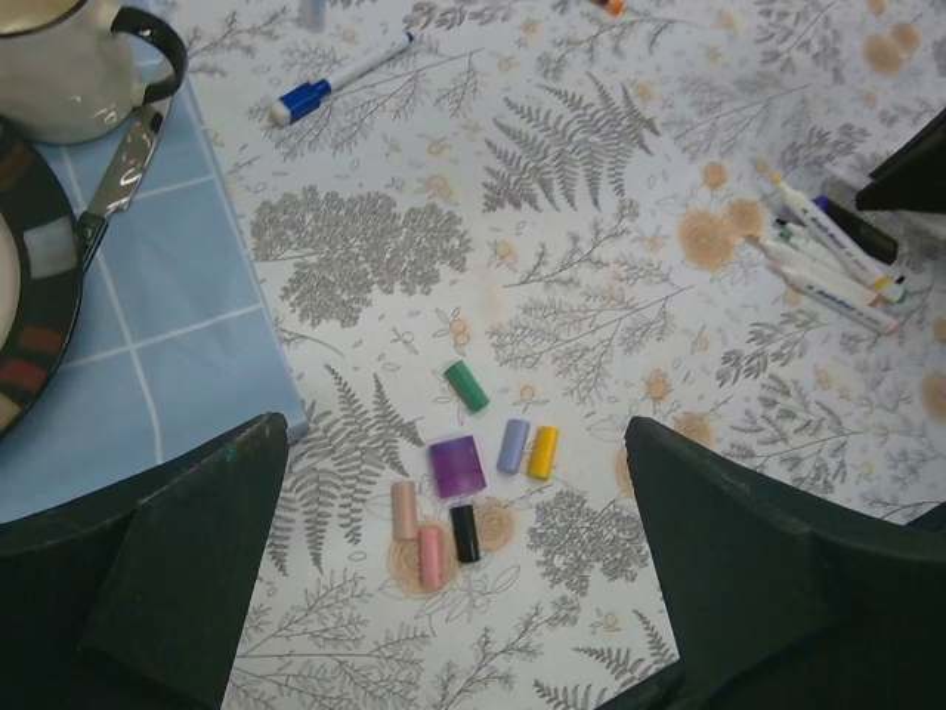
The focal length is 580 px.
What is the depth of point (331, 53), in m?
0.374
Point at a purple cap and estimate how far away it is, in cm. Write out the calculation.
Location: (454, 459)
Edges: (450, 440), (463, 494)
Span in the image = √((463 - 450)² + (494 - 440)²) = 56 px
Physical span ≈ 3.1 cm
Depth = focal length · physical span / span in the image = 580 · 3.1 / 56 = 32.1 cm
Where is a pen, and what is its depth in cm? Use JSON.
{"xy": [306, 96], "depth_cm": 35.1}
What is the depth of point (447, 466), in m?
0.320
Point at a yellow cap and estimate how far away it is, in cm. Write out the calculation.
Location: (547, 437)
Edges: (537, 476), (551, 426)
Span in the image = √((551 - 537)² + (476 - 426)²) = 52 px
Physical span ≈ 3.0 cm
Depth = focal length · physical span / span in the image = 580 · 3.0 / 52 = 33.5 cm
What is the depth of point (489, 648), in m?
0.315
